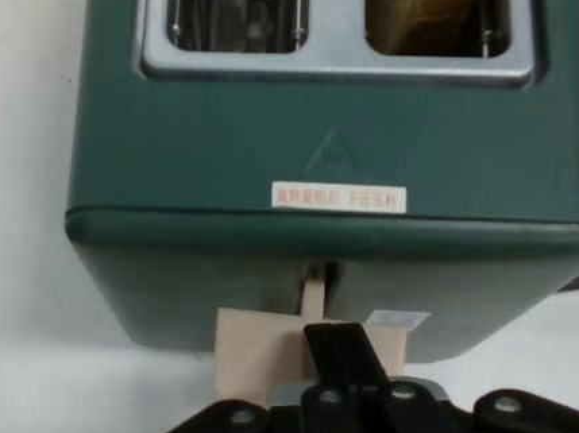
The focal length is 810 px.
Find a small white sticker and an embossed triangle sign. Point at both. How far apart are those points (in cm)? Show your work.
Small white sticker: at (338, 197), depth ≈ 18.7 cm
Embossed triangle sign: at (336, 159), depth ≈ 18.9 cm
Offset across the image ≈ 0.9 cm
Depth offset = 18.9 − 18.7 = 0.2 cm
Total distance = √(offset across the image² + depth offset²) = √(0.9² + 0.2²) = 0.9 cm
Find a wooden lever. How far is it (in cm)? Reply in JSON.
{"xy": [258, 350], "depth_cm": 22.0}
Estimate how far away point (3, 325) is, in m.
0.339
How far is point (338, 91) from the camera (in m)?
0.193
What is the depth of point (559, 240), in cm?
18.4
